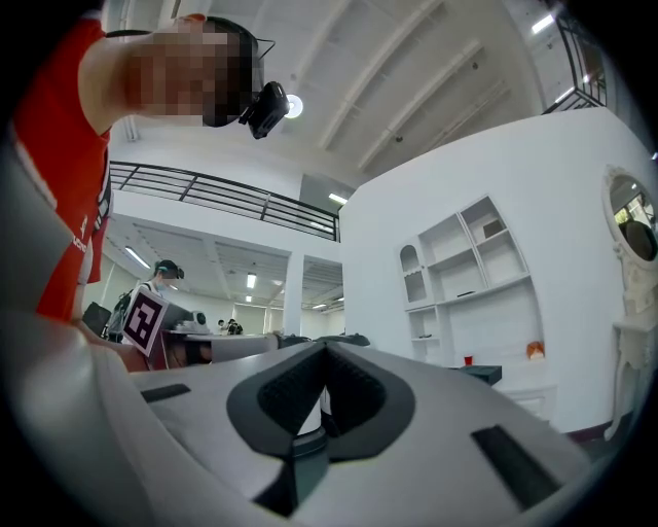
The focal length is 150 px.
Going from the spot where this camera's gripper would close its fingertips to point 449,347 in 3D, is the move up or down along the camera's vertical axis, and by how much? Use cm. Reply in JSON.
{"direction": "down", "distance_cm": 58.8}

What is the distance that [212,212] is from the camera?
1.938 m

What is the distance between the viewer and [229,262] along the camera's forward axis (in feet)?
9.957

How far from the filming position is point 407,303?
1.190 meters

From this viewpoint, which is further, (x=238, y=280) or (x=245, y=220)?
(x=238, y=280)

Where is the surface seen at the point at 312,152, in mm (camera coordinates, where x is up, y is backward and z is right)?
(2926, -3650, -491)

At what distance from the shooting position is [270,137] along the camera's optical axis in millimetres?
3149

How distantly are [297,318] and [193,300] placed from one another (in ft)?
18.381

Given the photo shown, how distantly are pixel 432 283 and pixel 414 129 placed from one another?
400.0 cm

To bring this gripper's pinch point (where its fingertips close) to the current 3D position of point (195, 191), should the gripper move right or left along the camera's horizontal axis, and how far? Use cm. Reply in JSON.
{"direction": "left", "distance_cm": 236.3}

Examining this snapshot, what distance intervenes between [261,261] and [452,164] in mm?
3364

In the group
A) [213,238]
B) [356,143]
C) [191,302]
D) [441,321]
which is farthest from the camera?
[191,302]

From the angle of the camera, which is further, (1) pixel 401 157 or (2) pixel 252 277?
(1) pixel 401 157

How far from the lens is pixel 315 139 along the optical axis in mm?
3334

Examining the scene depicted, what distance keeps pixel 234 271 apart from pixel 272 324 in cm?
342.9

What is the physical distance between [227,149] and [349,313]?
451.5 centimetres

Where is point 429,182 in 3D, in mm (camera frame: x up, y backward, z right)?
(878, -1440, 1094)

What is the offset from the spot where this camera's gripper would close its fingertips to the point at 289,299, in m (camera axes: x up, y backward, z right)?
(-0.450, -1.936, -0.550)

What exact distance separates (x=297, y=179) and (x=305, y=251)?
2186mm

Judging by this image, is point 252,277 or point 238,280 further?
point 238,280

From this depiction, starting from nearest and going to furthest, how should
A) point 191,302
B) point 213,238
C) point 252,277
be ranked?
1. point 213,238
2. point 252,277
3. point 191,302

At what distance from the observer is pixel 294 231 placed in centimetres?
247.0

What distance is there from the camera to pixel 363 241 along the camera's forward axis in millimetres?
2326

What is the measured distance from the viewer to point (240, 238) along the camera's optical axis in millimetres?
2048

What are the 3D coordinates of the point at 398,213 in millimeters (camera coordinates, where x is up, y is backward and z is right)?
(604, -1799, 848)

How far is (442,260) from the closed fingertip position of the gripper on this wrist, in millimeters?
1240

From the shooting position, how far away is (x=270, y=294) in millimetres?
4844
